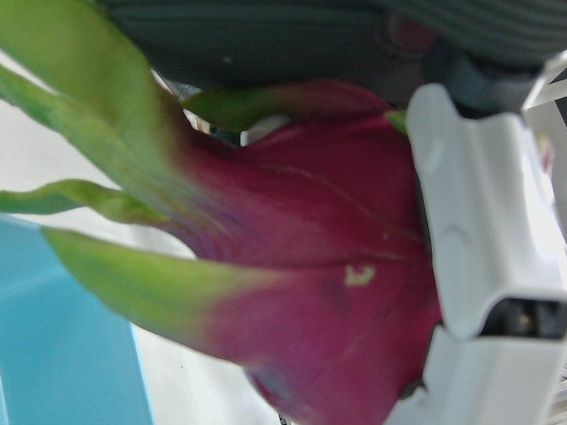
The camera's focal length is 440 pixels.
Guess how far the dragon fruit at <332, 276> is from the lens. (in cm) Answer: Somewhere near 9.3 centimetres.
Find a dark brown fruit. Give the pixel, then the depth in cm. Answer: This image doesn't seem to have a dark brown fruit in it.
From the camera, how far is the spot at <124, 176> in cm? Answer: I'd say 9.5 centimetres.
